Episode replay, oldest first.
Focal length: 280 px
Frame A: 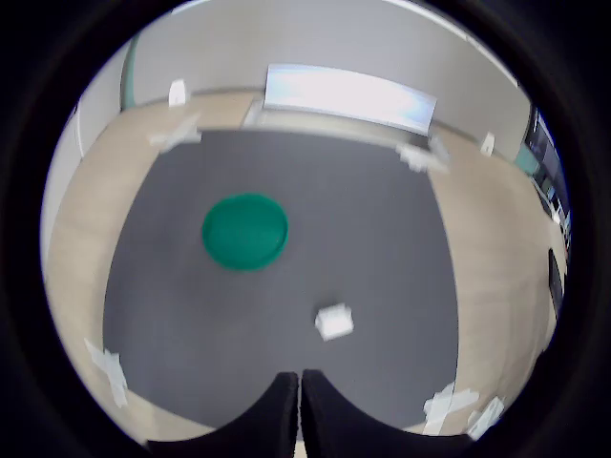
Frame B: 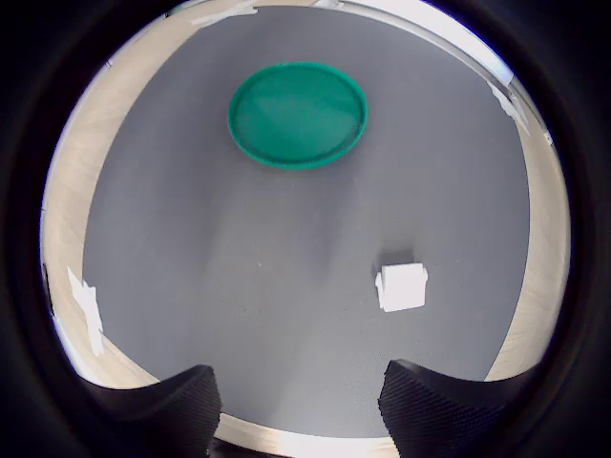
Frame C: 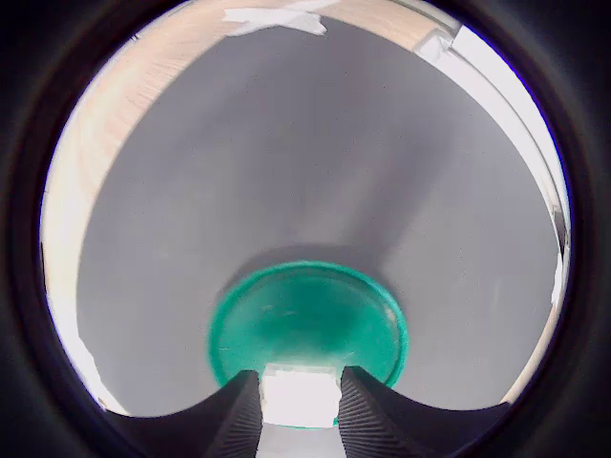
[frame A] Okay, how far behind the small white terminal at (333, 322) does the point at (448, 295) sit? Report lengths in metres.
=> 0.040 m
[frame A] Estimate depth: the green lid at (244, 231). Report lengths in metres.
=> 0.259 m
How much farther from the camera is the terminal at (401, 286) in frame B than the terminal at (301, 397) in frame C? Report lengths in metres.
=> 0.031 m
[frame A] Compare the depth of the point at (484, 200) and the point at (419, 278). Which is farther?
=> the point at (484, 200)
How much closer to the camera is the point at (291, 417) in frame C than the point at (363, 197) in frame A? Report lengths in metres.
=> 0.207 m
